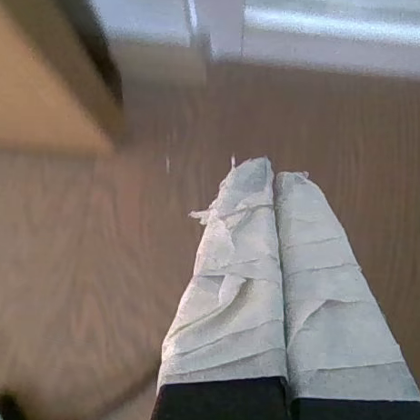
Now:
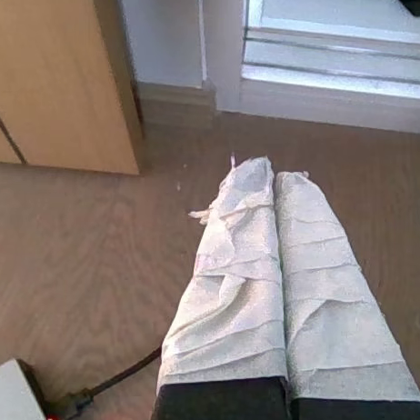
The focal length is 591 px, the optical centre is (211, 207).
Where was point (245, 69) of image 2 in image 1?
[248, 4]
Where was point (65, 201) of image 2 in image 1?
[31, 186]
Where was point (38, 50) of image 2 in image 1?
out of view
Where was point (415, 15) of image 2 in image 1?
out of view
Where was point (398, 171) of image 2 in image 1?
out of view
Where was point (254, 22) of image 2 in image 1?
out of view
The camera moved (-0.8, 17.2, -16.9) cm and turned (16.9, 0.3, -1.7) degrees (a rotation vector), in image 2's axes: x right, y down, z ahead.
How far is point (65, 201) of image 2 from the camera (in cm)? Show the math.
In image 1: (31, 186)
Lens distortion: small
Without the rotation = (31, 186) rotated by (-16.9, -0.3, 1.7) degrees = (20, 358)
Disparity in y = 358 − 201 = 157 px
Pixels from centre = 358 − 207 = 151 px
Depth = (focal length × move down − pixels from centre × move ahead) / disparity = (591 × 17.2 − 151 × (-16.9)) / 157 = (10165.2 − (-2551.9)) / 157 = 12717.1 / 157 = 81.0 cm
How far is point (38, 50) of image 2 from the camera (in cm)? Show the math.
In image 1: out of view, so can't triangulate
Depth by eye ≈ 57.8 cm
